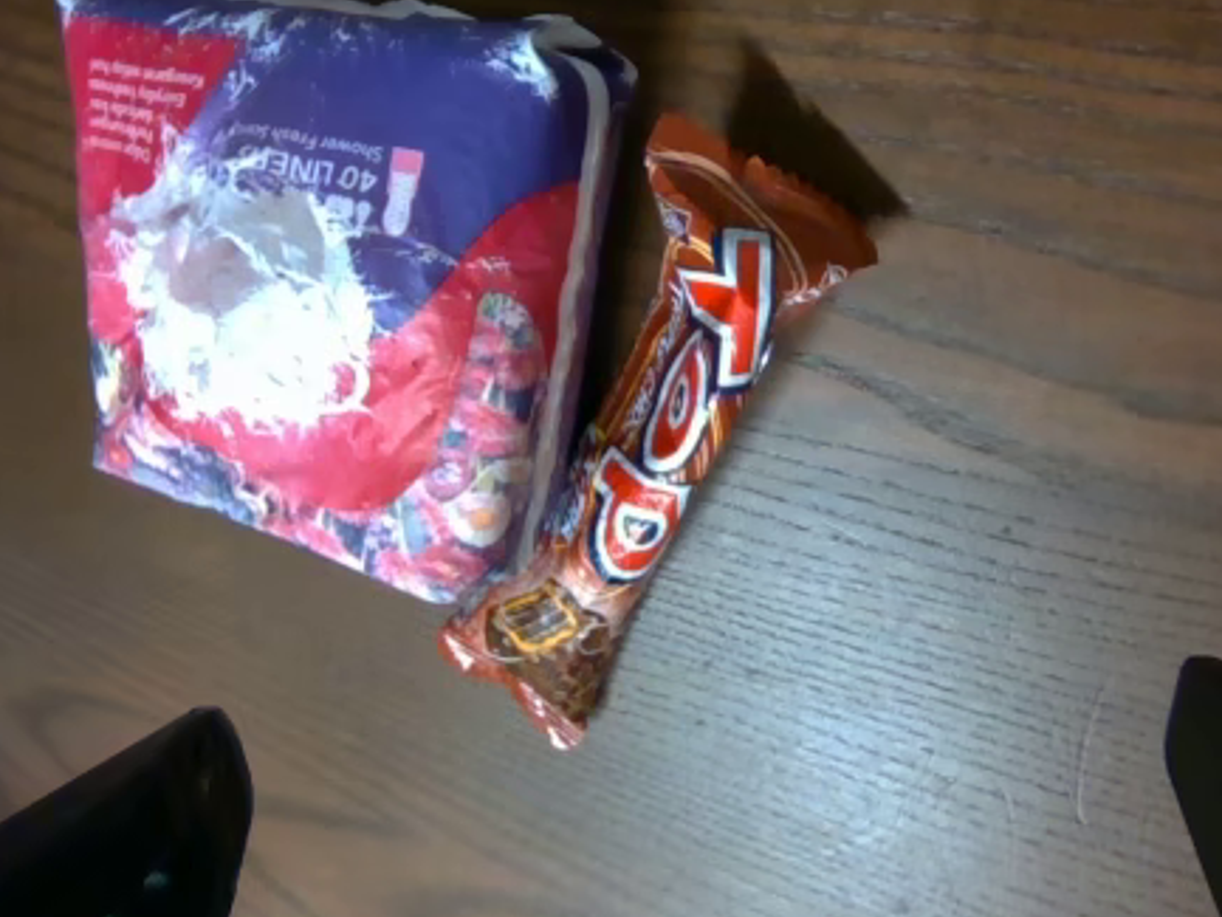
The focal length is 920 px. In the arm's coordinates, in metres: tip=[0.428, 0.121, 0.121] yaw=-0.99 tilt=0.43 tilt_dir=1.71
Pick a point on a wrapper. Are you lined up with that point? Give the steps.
Wrapper: at (763, 244)
Going straight down, the gripper lands at: (896, 447)
Offset right in the image ~ -0.023 m
Offset up in the image ~ 0.047 m
Image right, in the arm's axes = (cos(yaw), sin(yaw)) = (cos(-0.99), sin(-0.99)) = (0.549, -0.836)
Image up, in the arm's axes = (-sin(yaw), cos(yaw)) = (0.836, 0.549)
Move = offset right * image right + offset up * image up = -0.023 * (0.549, -0.836) + 0.047 * (0.836, 0.549) = (0.027, 0.045) m
Goal = tip + move = (0.428, 0.121) + (0.027, 0.045) = (0.455, 0.166) m
Distance to move = sqrt(0.027**2 + 0.045**2) = 0.052 m
Lined up (within 0.02 m)? 0.052 >= 0.02, so no
